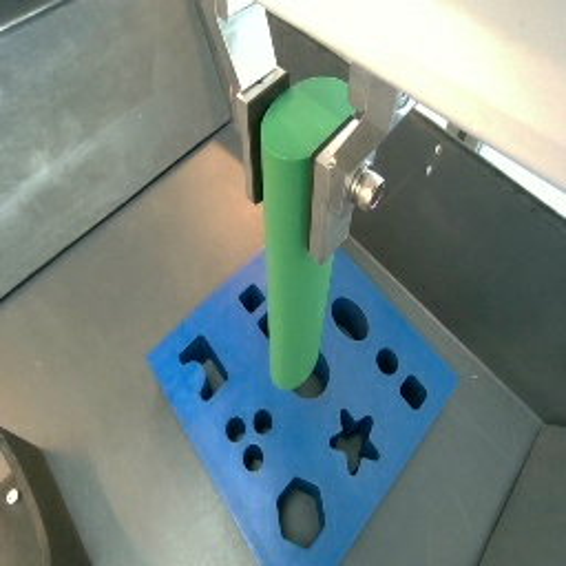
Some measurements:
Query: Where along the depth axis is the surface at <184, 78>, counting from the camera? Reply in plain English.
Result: The surface at <184, 78> has a depth from the camera of 53.9 cm.
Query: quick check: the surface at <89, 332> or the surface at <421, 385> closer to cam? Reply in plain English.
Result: From the camera's viewpoint, the closer of the surface at <89, 332> and the surface at <421, 385> is the surface at <421, 385>.
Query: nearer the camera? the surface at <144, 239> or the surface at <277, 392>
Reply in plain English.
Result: Looking at the surface at <144, 239> and the surface at <277, 392>, what sits nearer the lens is the surface at <277, 392>.
